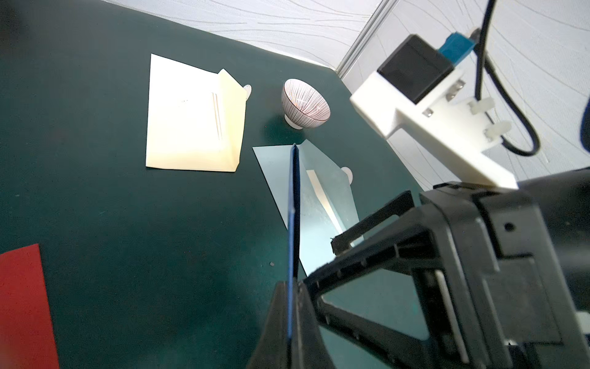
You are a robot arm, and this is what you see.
Measured in 3D, the distance from point (x=212, y=34) to point (x=453, y=281) is 586 millimetres.
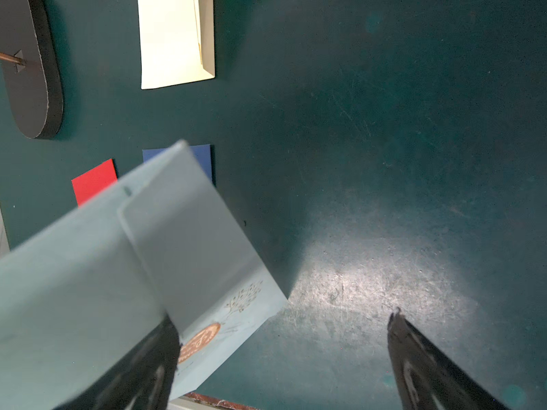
Measured in 3D, the distance from point (x=398, y=240) to point (x=179, y=132) is 253 millimetres.
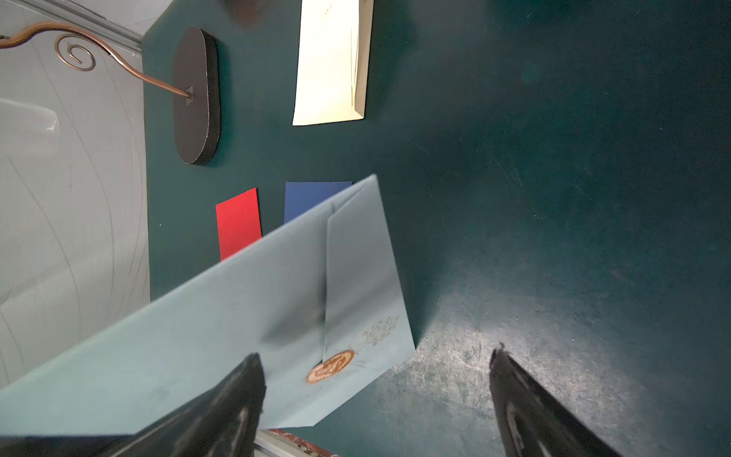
Measured in 3D, the distance from point (x=509, y=64) to point (x=314, y=39) is 231 millimetres.
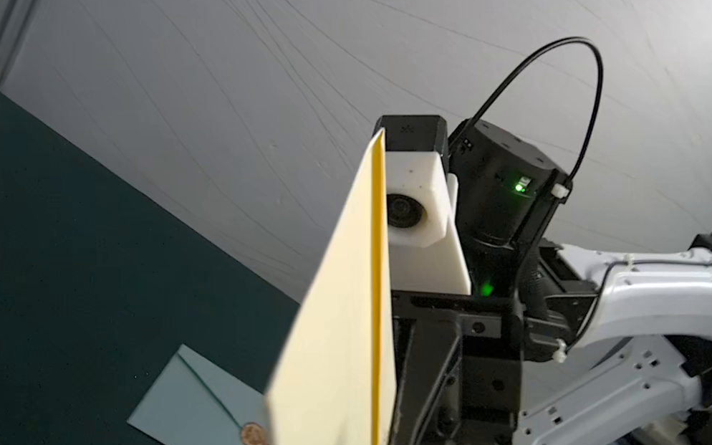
Measured in 3D, the distance from point (x=92, y=234) to point (x=203, y=88) is 247 millimetres.
